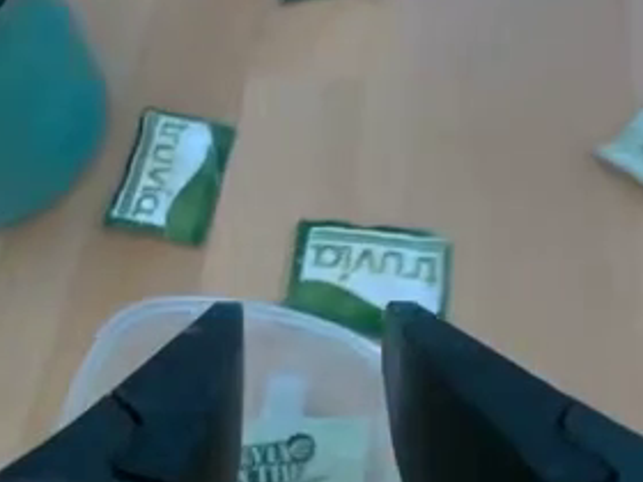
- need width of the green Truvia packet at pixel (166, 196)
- Approximately 3.7 cm
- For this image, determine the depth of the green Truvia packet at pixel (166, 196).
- Approximately 27.6 cm
